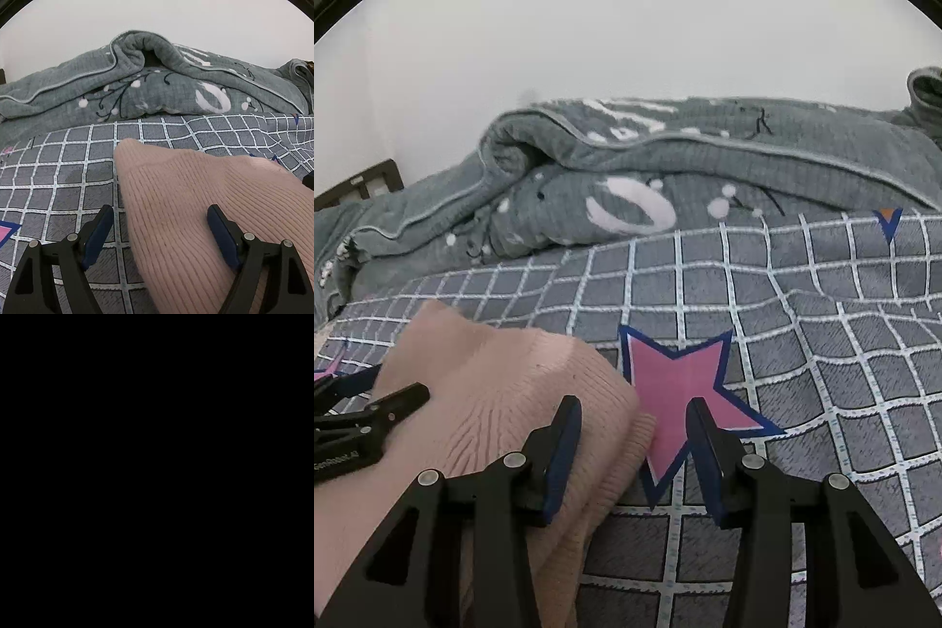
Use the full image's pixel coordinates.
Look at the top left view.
How far back from the lens is the grey checked bedsheet at pixel column 70, row 169, in mm? Use a full sentence.
The camera's distance to the grey checked bedsheet at pixel column 70, row 169 comes out to 176 mm.
What's the depth to the rumpled grey-green quilt at pixel column 138, row 89, in mm? Use a full sentence.
The range from the camera to the rumpled grey-green quilt at pixel column 138, row 89 is 261 mm.
Let me check the distance from the pink ribbed knit garment at pixel column 211, row 200 to the grey checked bedsheet at pixel column 70, row 169. (in mm) Use a full sentence.
The pink ribbed knit garment at pixel column 211, row 200 and the grey checked bedsheet at pixel column 70, row 169 are 174 mm apart.
how far between pixel column 155, row 63 and the rumpled grey-green quilt at pixel column 138, row 89
(in mm) Use a full sentence.
Between pixel column 155, row 63 and the rumpled grey-green quilt at pixel column 138, row 89, the distance is 90 mm.
